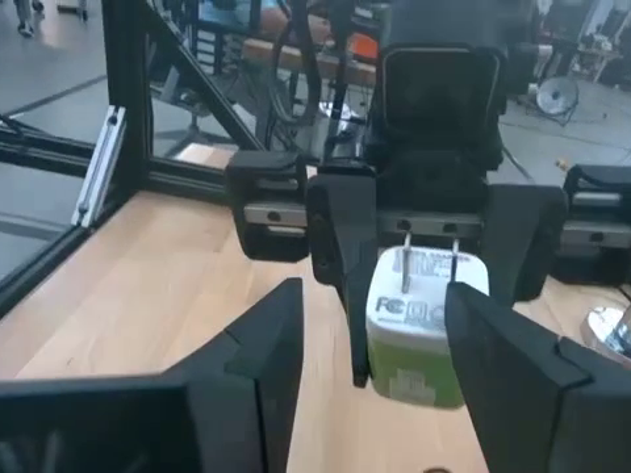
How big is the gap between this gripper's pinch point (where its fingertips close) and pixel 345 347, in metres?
0.313

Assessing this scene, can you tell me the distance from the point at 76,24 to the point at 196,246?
5481mm

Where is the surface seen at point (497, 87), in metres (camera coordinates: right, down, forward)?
(0.071, -0.058, 0.162)

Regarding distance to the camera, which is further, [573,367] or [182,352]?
[182,352]

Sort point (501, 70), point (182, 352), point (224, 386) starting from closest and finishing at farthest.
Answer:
point (224, 386), point (501, 70), point (182, 352)

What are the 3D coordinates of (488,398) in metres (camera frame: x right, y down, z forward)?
(0.034, 0.032, 0.082)

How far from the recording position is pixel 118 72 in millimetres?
519

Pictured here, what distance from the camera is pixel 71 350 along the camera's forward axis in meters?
0.362

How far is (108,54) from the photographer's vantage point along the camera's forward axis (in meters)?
0.508

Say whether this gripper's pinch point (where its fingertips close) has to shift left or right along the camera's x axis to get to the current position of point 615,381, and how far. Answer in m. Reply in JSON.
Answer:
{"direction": "right", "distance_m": 0.023}

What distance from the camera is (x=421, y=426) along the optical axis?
0.345 metres

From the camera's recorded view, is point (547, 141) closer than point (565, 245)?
No

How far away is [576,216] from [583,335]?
383 millimetres

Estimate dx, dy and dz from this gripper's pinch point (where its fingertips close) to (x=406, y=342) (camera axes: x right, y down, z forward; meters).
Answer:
(0.004, 0.009, 0.004)

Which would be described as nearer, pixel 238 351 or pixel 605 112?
pixel 238 351

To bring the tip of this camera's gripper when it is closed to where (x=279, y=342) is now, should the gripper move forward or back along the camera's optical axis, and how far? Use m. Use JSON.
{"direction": "back", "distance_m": 0.036}

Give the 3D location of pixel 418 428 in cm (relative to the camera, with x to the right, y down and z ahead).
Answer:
(8.4, 15.7, 34.3)

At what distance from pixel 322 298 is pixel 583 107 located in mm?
5168

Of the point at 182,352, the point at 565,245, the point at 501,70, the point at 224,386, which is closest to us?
the point at 224,386

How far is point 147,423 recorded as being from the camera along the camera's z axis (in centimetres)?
3.7

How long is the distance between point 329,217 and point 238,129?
410 mm

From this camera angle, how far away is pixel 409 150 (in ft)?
0.613

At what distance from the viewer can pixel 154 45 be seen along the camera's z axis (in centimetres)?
51.1

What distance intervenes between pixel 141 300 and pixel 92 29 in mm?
5407

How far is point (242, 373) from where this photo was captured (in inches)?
2.42

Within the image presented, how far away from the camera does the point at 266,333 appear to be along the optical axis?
0.244ft

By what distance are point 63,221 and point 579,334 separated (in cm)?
61.0
